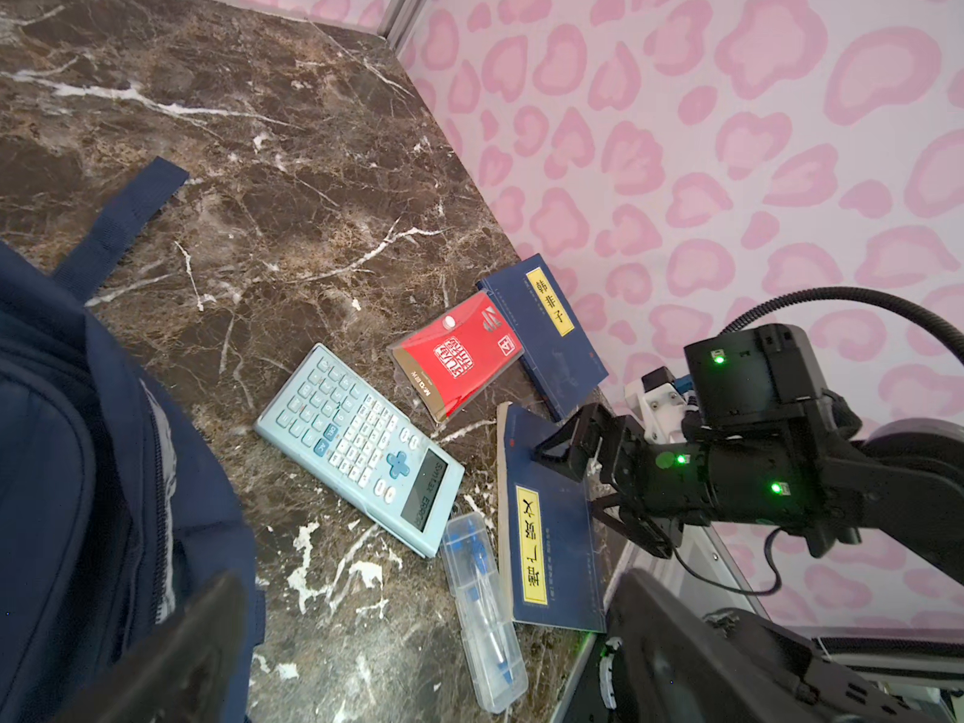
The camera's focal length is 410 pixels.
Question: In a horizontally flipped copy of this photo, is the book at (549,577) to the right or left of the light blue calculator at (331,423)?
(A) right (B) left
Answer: B

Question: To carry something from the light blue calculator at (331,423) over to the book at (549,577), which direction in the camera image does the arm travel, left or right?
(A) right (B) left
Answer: A

